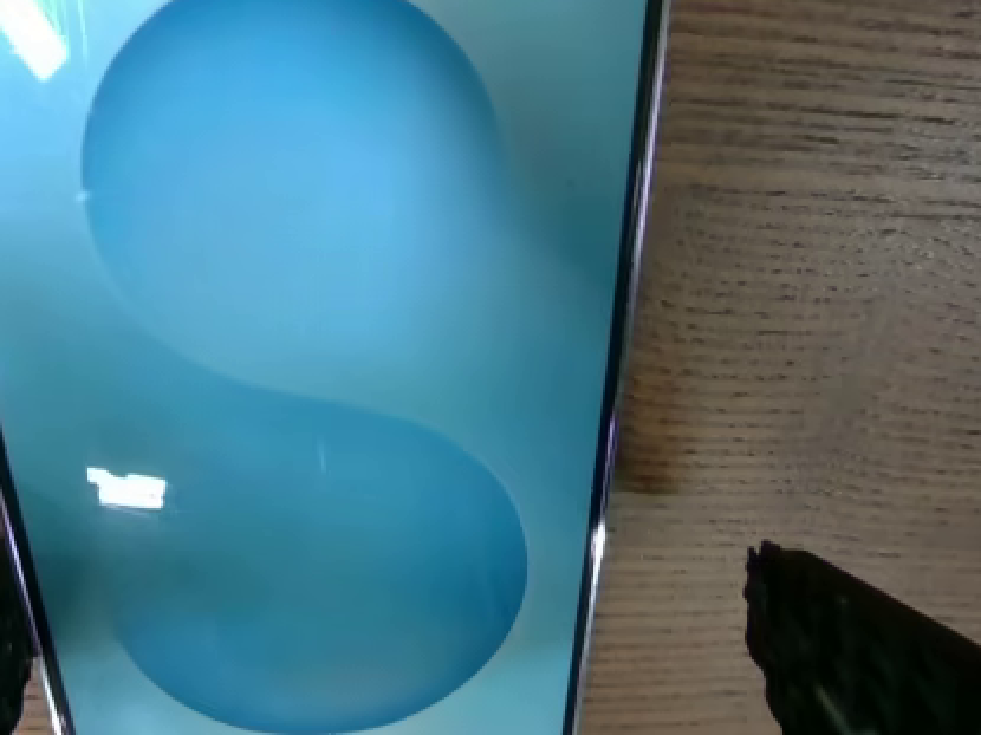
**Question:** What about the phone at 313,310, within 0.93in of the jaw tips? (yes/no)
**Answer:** No

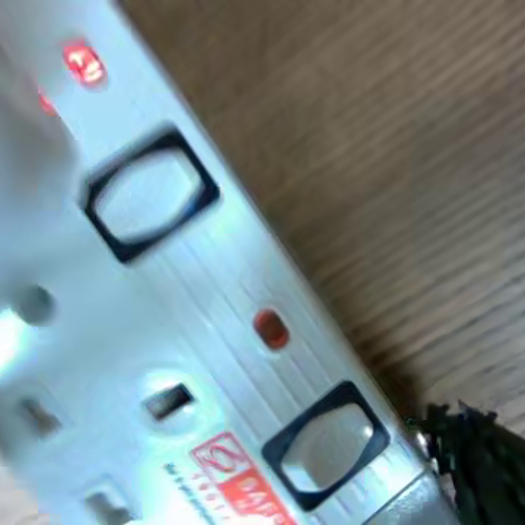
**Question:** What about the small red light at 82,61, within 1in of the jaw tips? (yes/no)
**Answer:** No

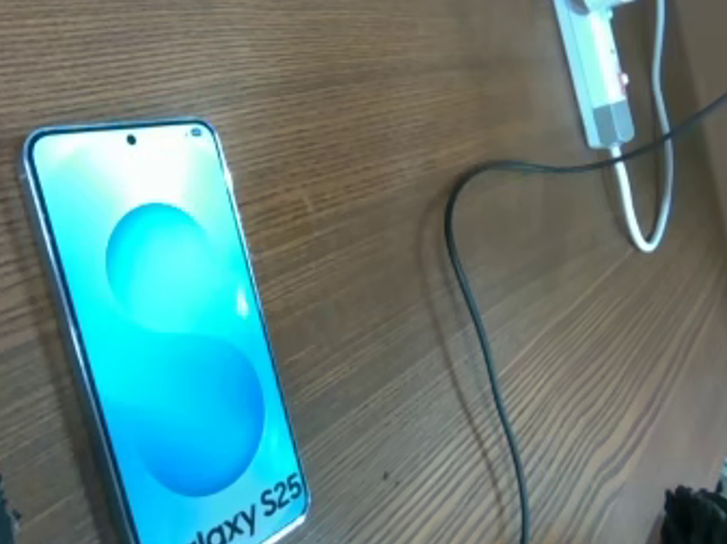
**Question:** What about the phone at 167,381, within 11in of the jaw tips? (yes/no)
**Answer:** Yes

